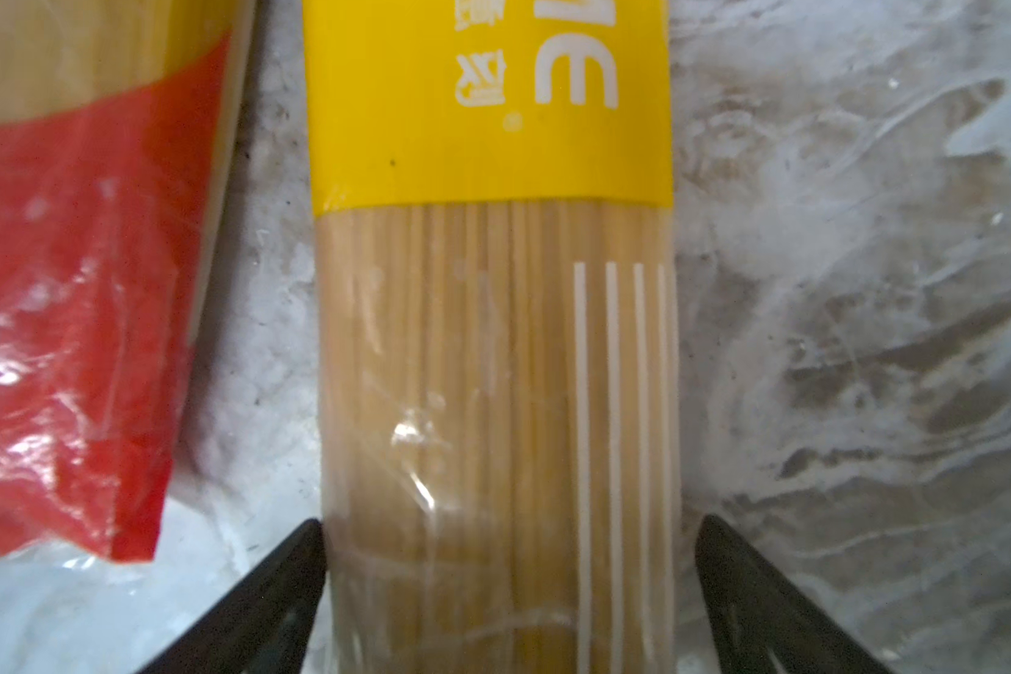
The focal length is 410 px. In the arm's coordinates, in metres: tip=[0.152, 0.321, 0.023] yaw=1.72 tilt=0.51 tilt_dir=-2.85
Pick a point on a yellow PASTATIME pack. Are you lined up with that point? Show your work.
Yellow PASTATIME pack: at (487, 55)
Where the gripper would land: (508, 539)
Gap right in the picture ≈ -0.001 m
Gap up in the picture ≈ 0.092 m
Picture right, in the arm's axes = (cos(yaw), sin(yaw)) = (cos(1.72), sin(1.72)) = (-0.149, 0.989)
Picture up, in the arm's axes = (-sin(yaw), cos(yaw)) = (-0.989, -0.149)
Move = gap right * picture right + gap up * picture up = -0.001 * (-0.149, 0.989) + 0.092 * (-0.989, -0.149) = (-0.091, -0.015) m
Goal = tip + move = (0.152, 0.321) + (-0.091, -0.015) = (0.061, 0.306) m
Distance to move = sqrt((-0.091)^2 + (-0.015)^2) = 0.092 m
Lined up (within 0.02 m)? 0.092 >= 0.02, so no
